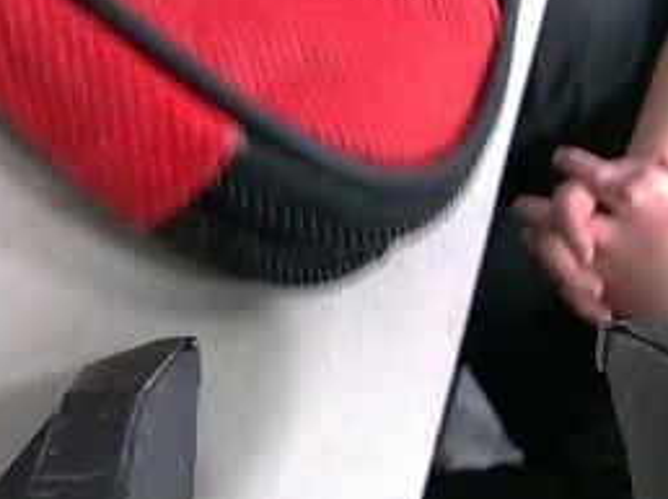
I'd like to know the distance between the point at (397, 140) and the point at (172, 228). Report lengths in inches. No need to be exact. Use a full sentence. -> The segment joining the point at (397, 140) and the point at (172, 228) has a length of 1 inch.
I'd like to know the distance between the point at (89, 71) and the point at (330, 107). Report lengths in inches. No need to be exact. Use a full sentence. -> The segment joining the point at (89, 71) and the point at (330, 107) has a length of 1 inch.
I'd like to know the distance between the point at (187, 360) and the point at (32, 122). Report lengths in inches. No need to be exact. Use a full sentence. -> The segment joining the point at (187, 360) and the point at (32, 122) has a length of 1 inch.
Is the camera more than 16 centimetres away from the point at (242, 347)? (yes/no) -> no
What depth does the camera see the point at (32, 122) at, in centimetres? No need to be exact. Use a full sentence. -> The point at (32, 122) appears at a camera distance of 10 centimetres.
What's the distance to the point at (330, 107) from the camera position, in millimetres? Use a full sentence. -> The camera sees the point at (330, 107) at a depth of 109 millimetres.
